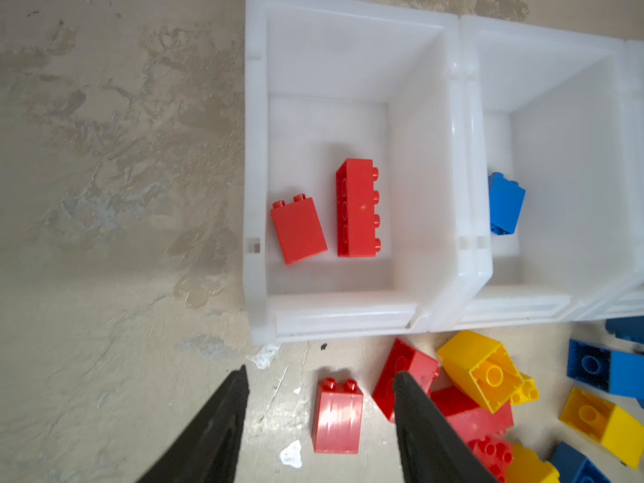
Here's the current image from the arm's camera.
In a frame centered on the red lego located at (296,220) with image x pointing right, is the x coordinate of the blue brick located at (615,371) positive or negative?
Positive.
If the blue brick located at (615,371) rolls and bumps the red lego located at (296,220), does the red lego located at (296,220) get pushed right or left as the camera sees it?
Left.
